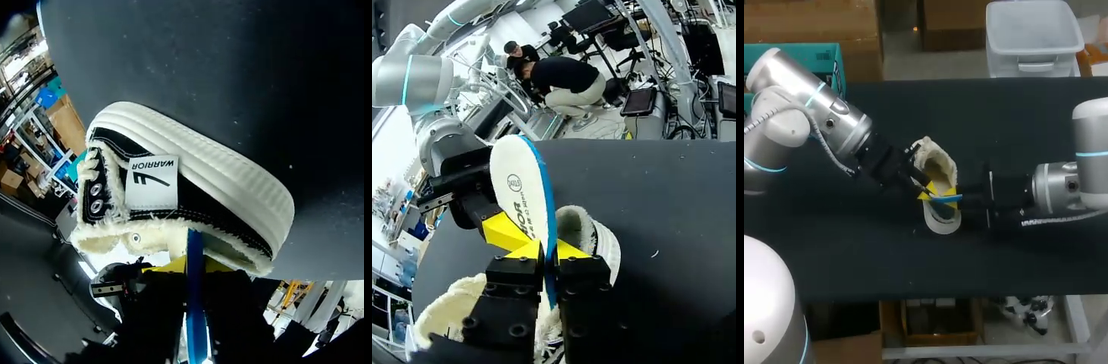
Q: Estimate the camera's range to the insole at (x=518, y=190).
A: about 0.11m
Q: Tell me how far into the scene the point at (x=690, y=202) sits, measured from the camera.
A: about 0.13m
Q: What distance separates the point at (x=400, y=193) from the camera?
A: about 3.26m
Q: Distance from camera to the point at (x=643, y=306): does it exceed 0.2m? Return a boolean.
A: false
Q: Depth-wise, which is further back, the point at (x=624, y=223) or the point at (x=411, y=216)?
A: the point at (x=411, y=216)
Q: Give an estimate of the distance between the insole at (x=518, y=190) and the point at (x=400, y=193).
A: about 5.01m
